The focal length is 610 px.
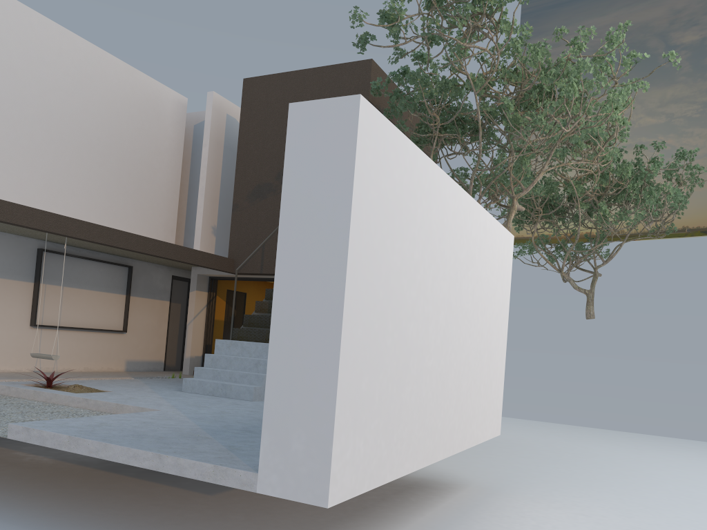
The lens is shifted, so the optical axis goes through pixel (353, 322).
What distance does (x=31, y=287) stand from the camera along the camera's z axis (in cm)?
997

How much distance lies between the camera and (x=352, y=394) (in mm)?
3610

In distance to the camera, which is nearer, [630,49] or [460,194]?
[460,194]

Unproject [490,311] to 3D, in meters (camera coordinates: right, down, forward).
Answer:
(1.45, -0.12, 6.44)

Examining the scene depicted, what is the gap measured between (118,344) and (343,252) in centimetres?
933

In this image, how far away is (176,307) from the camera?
13051mm

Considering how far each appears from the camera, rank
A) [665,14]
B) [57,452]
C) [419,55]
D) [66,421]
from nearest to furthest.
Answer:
[66,421] → [57,452] → [419,55] → [665,14]

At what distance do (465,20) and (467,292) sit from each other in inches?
142

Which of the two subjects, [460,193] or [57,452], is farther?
[57,452]

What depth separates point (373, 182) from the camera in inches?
146

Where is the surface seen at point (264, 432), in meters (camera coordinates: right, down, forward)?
(-0.53, 0.65, 3.63)

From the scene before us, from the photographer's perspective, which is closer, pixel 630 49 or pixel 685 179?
pixel 685 179

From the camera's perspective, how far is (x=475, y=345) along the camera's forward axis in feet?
19.6

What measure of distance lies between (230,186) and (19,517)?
9.39m

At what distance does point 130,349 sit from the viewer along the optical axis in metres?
11.9

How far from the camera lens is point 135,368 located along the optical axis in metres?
12.1

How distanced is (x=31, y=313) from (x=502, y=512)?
26.5 ft

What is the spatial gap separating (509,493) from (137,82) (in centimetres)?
1005

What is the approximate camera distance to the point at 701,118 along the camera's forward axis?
18.0 m

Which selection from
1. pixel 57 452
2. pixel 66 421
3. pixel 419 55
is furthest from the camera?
pixel 419 55

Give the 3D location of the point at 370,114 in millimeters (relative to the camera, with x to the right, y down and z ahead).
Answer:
(100, -1234, 3620)

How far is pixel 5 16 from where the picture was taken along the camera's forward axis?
9.35 m

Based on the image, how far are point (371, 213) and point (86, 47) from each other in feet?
30.9
